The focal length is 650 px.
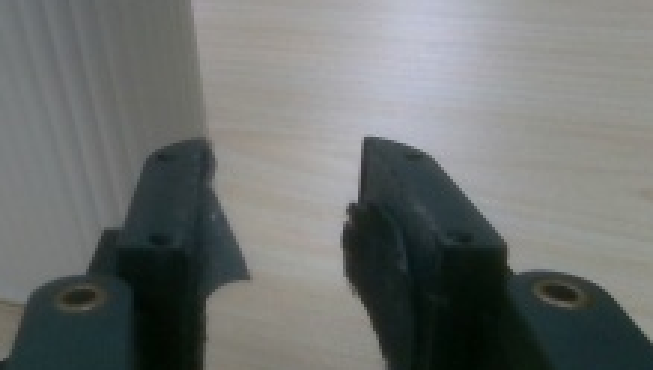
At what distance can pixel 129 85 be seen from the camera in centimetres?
14.2

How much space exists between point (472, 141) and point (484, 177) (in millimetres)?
22

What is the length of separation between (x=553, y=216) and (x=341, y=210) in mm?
65

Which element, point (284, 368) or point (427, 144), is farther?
point (427, 144)

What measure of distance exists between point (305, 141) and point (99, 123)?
4.48 inches

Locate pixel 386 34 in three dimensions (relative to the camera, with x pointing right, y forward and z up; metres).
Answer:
(0.028, 0.322, 0.074)

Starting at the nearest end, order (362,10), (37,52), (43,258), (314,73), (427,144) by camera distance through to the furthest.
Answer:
1. (37,52)
2. (43,258)
3. (427,144)
4. (314,73)
5. (362,10)

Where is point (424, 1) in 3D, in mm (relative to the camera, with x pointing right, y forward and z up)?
(52, 355, 99)

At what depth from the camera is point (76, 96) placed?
13.7 cm

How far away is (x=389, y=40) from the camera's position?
316mm

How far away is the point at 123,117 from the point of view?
145 mm

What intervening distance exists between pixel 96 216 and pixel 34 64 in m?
0.04

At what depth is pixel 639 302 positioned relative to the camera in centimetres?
18.8

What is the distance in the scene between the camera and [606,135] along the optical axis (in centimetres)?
25.1

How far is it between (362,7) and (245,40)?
70 mm

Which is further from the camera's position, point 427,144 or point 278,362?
point 427,144

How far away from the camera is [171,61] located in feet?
0.49

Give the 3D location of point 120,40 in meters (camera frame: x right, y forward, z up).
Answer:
(-0.045, 0.136, 0.032)

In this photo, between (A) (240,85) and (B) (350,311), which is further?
(A) (240,85)

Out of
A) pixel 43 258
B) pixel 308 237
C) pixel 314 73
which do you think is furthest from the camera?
pixel 314 73

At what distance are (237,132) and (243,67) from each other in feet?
0.18

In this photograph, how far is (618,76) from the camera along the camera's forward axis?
28.8 cm

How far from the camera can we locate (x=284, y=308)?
0.598 ft
